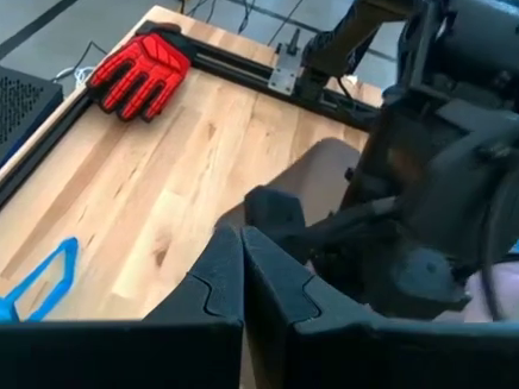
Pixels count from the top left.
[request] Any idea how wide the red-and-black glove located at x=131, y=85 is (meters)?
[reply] I'd put it at 0.124 meters.
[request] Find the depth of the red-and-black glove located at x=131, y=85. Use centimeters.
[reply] It's roughly 64.1 centimeters from the lens.
